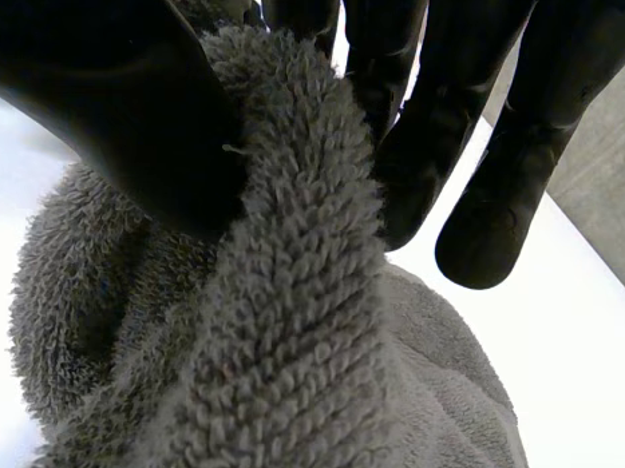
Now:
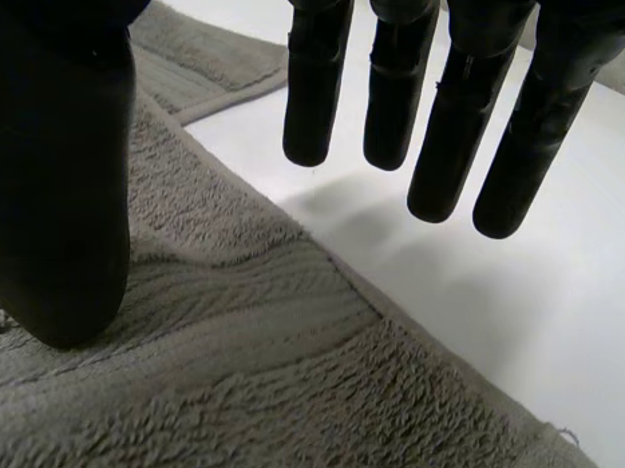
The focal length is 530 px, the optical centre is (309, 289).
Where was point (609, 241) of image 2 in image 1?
[549, 453]
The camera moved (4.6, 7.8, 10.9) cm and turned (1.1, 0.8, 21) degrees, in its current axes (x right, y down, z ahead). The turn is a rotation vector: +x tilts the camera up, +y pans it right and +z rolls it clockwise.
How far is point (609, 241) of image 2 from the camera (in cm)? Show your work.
Match in image 1: (549, 453)
Lens distortion: small
Corrected for the turn = (549, 453) rotated by (-1.1, -0.8, -21) degrees = (586, 367)
Shift in y = 367 - 241 = 126 px
Pixels from centre = 367 - 289 = 78 px
Depth = (focal length * move down - pixels from centre * move ahead) / shift = (530 * 7.8 - 78 * 10.9) / 126 = (4134 - 850.2) / 126 = 3283.8 / 126 = 26.1 cm
